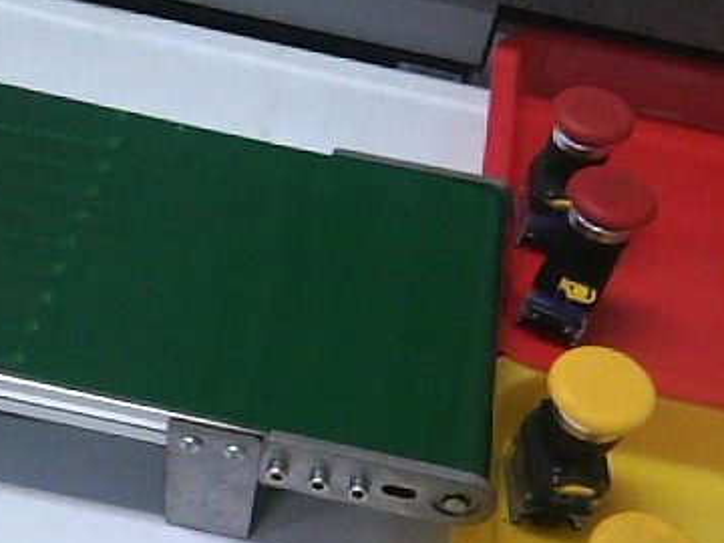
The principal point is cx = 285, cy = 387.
Please state where the red button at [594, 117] is relative to the camera as three numbers (x, y, z) in cm, using axes x right, y down, z forward. (13.7, -12.0, 44.2)
